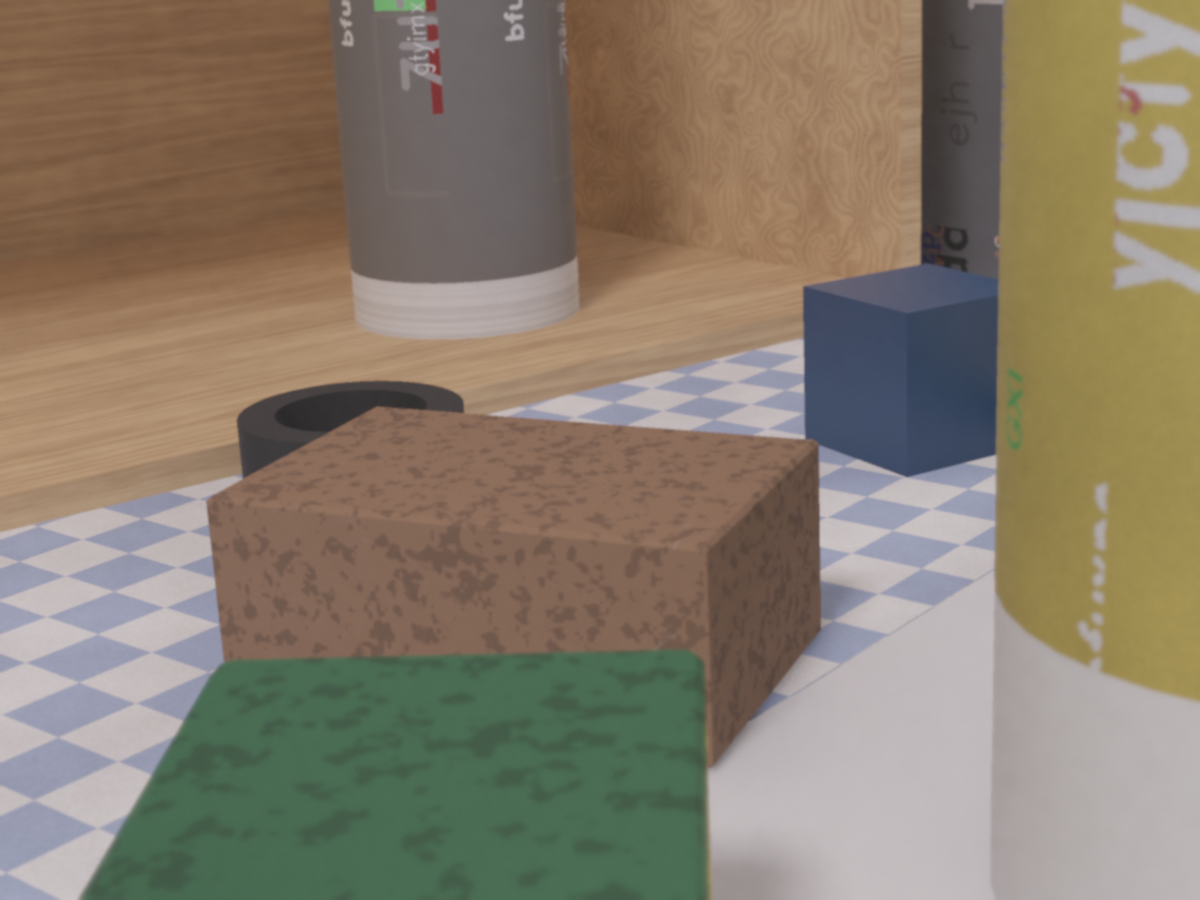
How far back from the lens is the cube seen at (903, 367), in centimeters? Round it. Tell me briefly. Maybe 40 cm.
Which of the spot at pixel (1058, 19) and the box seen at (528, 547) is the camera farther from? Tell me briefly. The box seen at (528, 547), by depth.
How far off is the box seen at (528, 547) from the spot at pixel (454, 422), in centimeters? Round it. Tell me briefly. It's about 6 cm.
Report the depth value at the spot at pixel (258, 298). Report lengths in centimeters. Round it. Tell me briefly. Estimated at 57 cm.
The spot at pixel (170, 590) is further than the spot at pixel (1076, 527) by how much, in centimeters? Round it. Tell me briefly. 15 cm behind.
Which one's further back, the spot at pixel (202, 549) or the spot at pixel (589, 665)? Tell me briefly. The spot at pixel (202, 549) is deeper.
